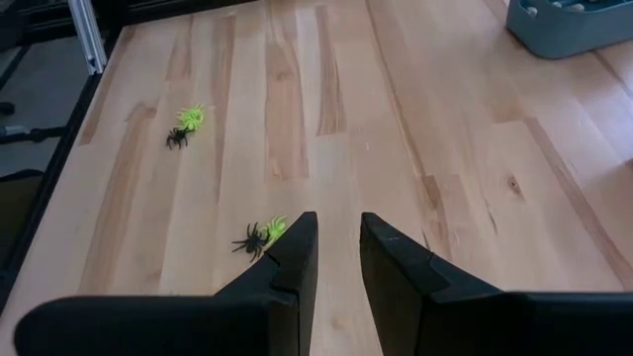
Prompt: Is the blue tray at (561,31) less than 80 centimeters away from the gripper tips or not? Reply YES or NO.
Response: YES

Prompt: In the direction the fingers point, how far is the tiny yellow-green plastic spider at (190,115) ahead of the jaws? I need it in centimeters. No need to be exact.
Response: 27 centimeters

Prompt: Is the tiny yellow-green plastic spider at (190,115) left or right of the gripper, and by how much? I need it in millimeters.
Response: left by 152 millimeters

